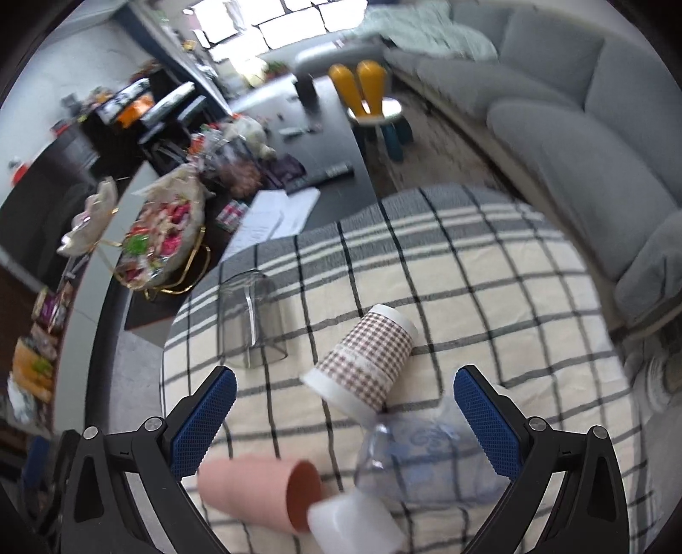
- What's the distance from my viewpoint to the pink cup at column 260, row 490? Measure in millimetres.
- The depth is 151 millimetres.
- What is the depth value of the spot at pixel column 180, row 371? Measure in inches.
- 11.7 inches from the camera.
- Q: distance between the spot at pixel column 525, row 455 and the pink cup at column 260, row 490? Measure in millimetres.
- Roughly 185 millimetres.
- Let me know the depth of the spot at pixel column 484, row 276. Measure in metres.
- 0.258 metres.
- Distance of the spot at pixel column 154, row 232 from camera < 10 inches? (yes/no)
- No.
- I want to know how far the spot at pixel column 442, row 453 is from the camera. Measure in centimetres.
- Maybe 19.2 centimetres.
